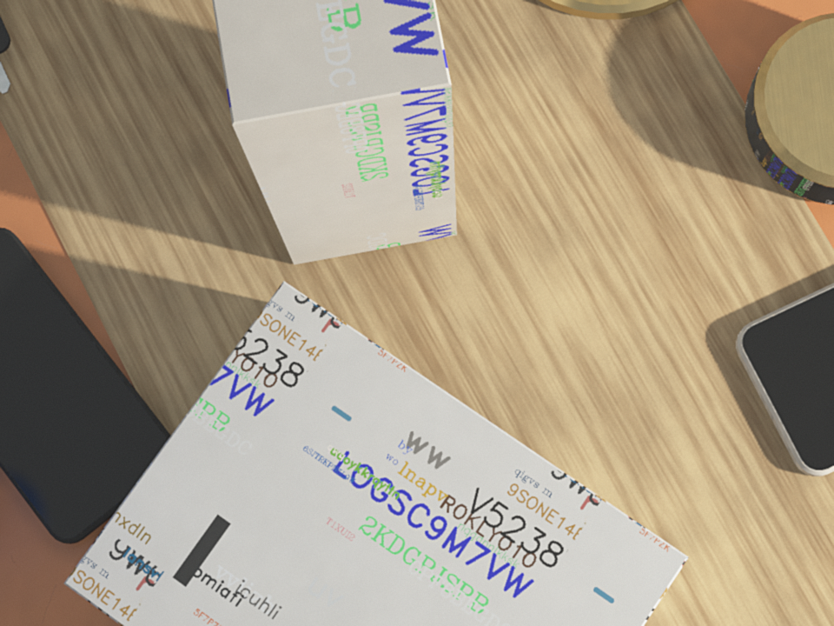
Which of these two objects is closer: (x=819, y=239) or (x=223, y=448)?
(x=223, y=448)

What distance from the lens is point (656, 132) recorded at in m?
0.790

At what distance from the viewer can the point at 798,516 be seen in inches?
29.51

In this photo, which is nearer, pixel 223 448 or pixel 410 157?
pixel 410 157

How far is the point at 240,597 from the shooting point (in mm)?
692

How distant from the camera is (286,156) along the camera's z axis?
24.56 inches

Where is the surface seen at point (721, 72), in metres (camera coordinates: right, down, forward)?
(0.146, -0.115, 0.795)

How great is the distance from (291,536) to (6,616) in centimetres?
15.1

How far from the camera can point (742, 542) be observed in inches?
29.45

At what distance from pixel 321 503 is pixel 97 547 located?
0.316ft

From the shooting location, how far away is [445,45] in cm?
80.2

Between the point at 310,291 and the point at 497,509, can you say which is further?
the point at 310,291

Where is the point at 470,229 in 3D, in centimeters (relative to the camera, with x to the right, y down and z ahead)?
(2.5, -3.9, 78.3)

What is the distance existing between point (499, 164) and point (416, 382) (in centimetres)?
13.4

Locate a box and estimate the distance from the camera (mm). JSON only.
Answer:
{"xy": [359, 505], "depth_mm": 699}

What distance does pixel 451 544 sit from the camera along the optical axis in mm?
694

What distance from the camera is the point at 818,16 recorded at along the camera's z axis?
0.766 metres

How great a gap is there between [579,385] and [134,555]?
21.6cm
